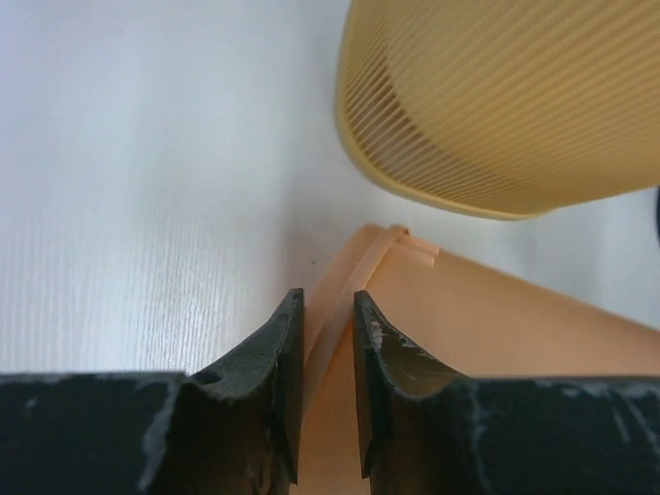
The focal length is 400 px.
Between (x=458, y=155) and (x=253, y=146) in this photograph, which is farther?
(x=253, y=146)

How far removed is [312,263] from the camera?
0.335 m

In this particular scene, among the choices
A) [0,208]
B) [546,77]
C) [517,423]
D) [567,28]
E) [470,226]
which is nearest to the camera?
[517,423]

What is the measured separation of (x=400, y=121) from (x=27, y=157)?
0.268m

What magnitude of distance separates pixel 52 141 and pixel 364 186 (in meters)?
0.240

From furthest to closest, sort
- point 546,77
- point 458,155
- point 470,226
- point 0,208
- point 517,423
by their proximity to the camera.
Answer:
point 470,226, point 0,208, point 458,155, point 546,77, point 517,423

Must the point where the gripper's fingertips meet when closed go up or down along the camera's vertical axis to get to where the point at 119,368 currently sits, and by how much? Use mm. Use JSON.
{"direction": "down", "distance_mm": 74}

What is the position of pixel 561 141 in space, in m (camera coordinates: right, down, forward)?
(0.110, -0.051, 0.195)

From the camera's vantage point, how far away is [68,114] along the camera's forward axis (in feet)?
0.969

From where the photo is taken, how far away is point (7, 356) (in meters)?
0.288

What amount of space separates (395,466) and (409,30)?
0.211 m

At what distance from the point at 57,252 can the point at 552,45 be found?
1.087 ft

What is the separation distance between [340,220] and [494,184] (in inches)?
5.00

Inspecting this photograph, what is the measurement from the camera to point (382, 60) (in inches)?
9.65

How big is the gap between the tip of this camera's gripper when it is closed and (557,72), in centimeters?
12.7

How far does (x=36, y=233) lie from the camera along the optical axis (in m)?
0.291

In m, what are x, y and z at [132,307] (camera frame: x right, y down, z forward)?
(-0.156, 0.047, 0.305)

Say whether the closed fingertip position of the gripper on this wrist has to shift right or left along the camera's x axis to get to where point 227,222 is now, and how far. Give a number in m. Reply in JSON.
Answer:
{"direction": "left", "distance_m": 0.084}

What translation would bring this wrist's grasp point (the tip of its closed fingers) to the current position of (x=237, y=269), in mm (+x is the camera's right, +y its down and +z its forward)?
(-77, -1, 173)

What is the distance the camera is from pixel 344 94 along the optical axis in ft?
1.039

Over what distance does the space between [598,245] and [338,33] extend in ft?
1.050

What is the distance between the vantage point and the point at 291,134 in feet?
1.086

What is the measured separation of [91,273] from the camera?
0.980 feet

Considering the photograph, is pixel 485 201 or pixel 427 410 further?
pixel 485 201

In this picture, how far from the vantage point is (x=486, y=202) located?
0.318m

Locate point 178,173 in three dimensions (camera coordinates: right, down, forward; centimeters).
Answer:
(-12.3, -5.7, 31.2)

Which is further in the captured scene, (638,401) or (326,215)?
(326,215)
